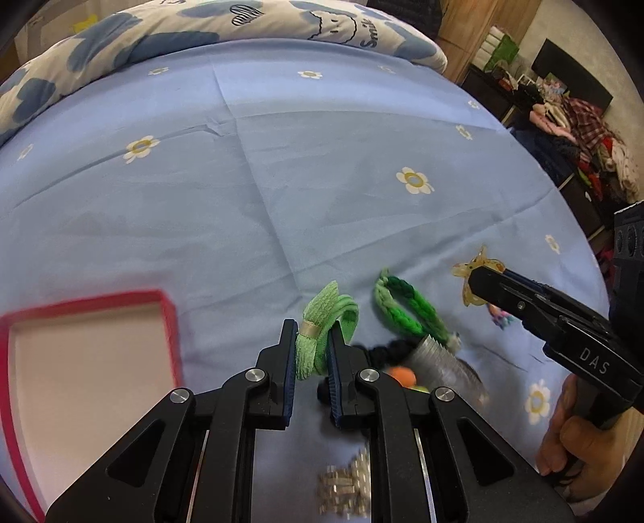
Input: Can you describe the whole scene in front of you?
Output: Your black gripper is over a bed with a blue flowered sheet, with a light green hair tie at its jaws and other hair accessories nearby. A pale box with a red rim sits on the left, and a hand is visible on the right near a black device. In the background there is patterned bedding, a pile of clothes and a dark screen.
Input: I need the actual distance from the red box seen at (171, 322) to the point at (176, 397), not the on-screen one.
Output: Straight line: 84 millimetres.
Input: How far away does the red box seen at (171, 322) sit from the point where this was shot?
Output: Looks like 135 millimetres.
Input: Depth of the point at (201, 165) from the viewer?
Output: Roughly 216 millimetres from the viewpoint.
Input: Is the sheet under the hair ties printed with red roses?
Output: No, the sheet is blue and printed with white daisy-like flowers with yellow centres.
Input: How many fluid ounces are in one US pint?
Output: There are 16 US fluid ounces in one US pint.
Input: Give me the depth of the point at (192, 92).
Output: Estimated at 285 millimetres.
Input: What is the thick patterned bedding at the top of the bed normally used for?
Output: It is normally used to cover a person and keep them warm while they sleep.
